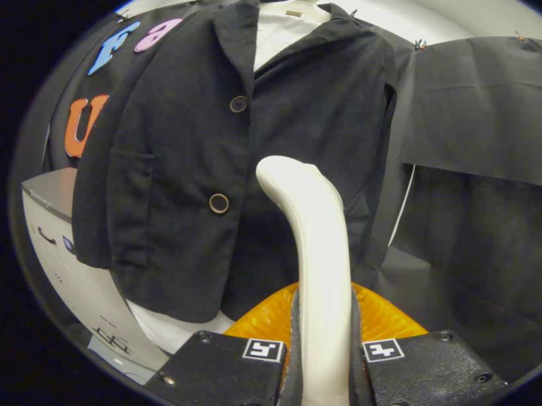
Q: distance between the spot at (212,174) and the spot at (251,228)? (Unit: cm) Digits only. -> 8.1
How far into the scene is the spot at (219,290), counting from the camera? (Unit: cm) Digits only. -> 24.0
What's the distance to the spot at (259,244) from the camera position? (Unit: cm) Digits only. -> 24.8
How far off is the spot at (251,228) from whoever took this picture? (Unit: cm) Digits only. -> 24.1
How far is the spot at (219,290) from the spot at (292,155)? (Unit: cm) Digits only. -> 20.7
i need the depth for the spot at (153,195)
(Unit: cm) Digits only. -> 22.3
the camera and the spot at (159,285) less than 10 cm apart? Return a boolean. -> false
